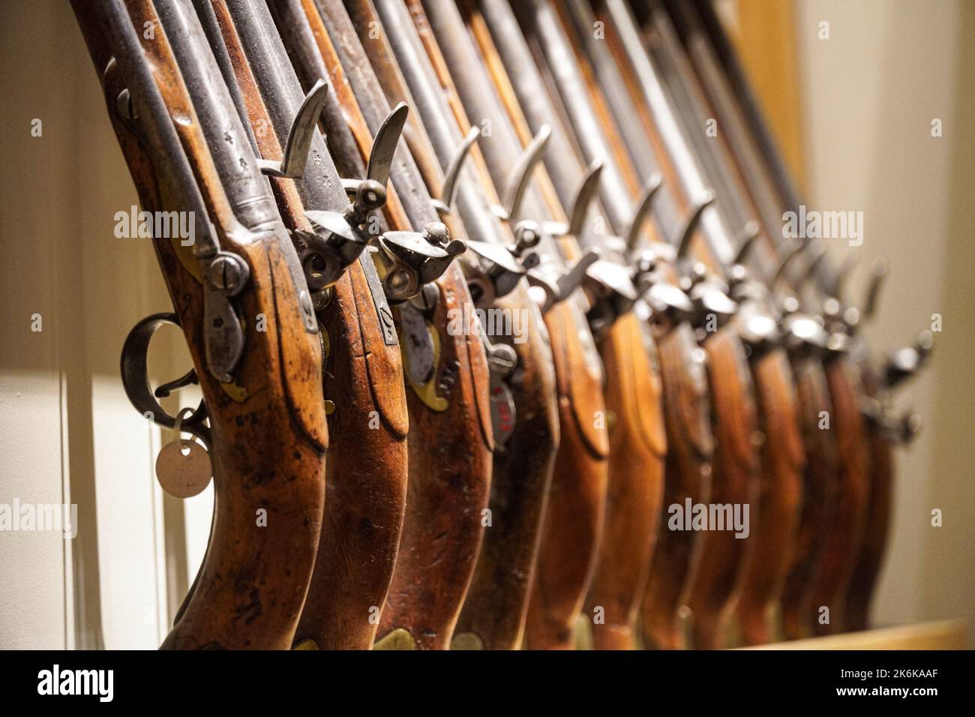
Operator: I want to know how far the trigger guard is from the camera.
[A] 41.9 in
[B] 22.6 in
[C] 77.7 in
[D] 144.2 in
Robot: [A]
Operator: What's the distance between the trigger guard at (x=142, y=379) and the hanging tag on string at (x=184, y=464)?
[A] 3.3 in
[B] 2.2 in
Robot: [B]
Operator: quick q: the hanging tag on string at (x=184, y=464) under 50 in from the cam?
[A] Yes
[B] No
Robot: [A]
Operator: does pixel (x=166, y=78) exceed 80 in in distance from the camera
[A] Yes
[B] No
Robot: [B]
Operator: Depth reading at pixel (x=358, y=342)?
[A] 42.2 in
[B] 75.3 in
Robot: [A]
